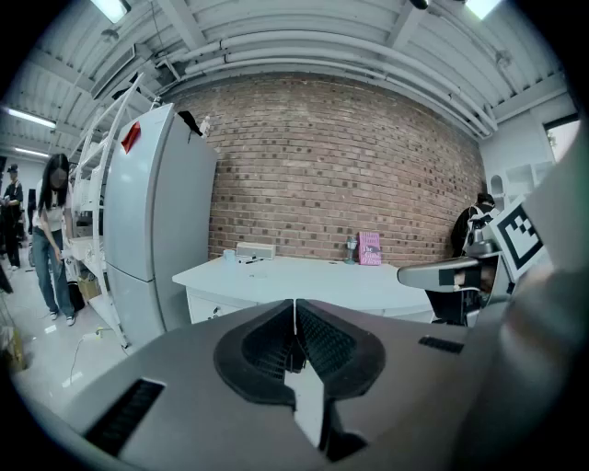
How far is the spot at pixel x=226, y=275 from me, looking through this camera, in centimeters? 56 cm
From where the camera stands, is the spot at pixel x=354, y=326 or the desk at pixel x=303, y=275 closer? the spot at pixel x=354, y=326
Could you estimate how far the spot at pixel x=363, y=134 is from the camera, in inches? 38 in
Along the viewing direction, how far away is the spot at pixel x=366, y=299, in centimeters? 45 cm
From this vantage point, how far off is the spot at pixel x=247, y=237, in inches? 40 in
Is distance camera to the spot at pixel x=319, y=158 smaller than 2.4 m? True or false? true
